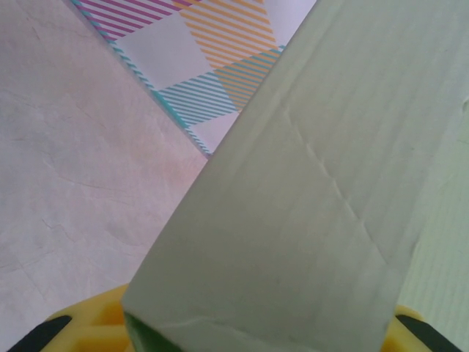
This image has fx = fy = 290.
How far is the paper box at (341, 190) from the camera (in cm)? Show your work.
Real size ≈ 4.6 cm
Edge pixels: (220, 145), (423, 221)
Size in the image = √((423 - 220)² + (221 - 145)²) = 217 px
Depth = focal length · real size / size in the image = 290 · 4.6 / 217 = 6.1 cm
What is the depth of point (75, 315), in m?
0.065
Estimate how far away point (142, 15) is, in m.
0.310
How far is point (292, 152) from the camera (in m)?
0.064
